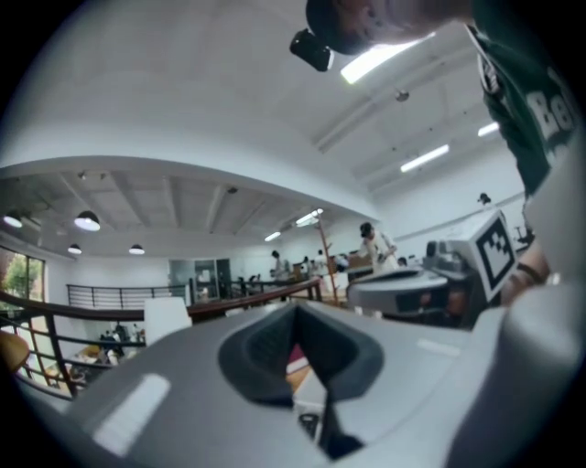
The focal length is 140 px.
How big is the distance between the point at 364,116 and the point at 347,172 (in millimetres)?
1611

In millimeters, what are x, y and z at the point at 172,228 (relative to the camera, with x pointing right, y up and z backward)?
(-4215, 257, -3951)

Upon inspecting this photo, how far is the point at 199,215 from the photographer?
371.2cm

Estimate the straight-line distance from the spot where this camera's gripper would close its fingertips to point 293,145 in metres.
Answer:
2.726

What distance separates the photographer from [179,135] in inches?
39.94

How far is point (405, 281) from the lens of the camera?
11.2cm

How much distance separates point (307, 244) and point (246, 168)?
14.397ft

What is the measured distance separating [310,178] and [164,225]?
4.673 meters

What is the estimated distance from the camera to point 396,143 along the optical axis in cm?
257.8

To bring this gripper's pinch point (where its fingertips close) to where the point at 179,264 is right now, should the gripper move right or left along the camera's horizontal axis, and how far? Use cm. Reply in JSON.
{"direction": "left", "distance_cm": 457.2}

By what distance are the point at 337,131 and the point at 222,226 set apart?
14.950 feet

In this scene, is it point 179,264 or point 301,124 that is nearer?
point 301,124

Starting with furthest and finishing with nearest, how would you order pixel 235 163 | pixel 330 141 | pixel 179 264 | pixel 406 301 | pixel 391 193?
pixel 179 264
pixel 391 193
pixel 330 141
pixel 235 163
pixel 406 301

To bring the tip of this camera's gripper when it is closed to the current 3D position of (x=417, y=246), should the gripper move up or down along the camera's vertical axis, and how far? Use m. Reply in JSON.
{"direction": "down", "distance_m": 0.265}

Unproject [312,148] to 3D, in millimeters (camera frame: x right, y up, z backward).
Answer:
(409, 1827, -2611)

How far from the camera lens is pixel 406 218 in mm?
3396

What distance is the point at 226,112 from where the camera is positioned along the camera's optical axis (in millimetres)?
1527

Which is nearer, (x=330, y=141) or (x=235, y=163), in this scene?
(x=235, y=163)

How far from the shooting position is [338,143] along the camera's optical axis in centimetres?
252.3

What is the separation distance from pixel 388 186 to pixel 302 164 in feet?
10.481

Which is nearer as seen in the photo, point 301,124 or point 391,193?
point 301,124

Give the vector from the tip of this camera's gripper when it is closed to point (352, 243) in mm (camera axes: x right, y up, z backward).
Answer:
(1987, -223, -4296)

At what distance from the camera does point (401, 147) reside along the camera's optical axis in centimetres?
267.0

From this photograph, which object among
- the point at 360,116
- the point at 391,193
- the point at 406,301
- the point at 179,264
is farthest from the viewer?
the point at 179,264

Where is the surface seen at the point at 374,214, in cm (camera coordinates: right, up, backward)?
(256.1, 66.1, -395.2)

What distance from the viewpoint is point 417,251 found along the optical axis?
3.210 meters

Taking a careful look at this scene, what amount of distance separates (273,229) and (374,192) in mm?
3962
